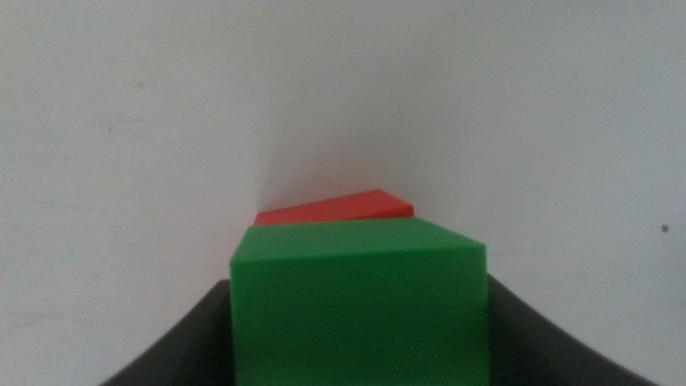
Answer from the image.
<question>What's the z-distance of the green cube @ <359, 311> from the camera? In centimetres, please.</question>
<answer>9.4 centimeters.</answer>
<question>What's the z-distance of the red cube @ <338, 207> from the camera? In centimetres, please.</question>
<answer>18.3 centimeters.</answer>
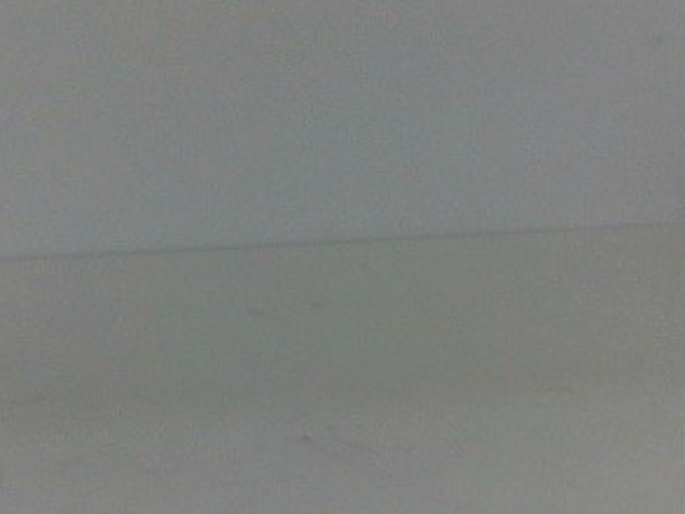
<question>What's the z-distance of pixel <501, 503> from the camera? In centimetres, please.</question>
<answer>41.0 centimeters.</answer>
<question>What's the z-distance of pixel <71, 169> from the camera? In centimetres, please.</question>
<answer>64.9 centimeters.</answer>
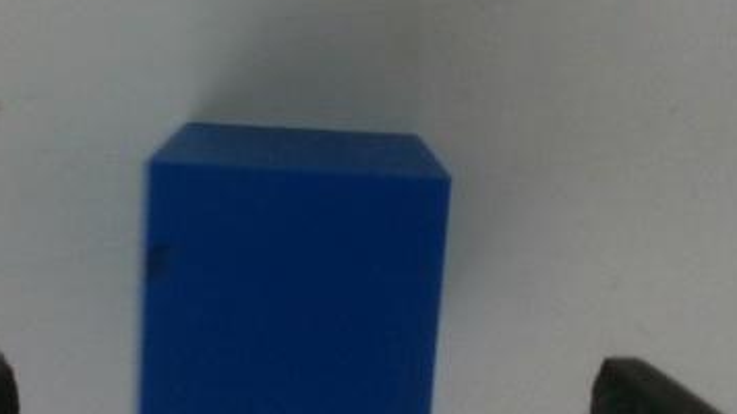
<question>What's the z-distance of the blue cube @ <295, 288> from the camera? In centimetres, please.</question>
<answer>15.2 centimeters.</answer>
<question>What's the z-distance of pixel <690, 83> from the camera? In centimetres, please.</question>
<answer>20.4 centimeters.</answer>
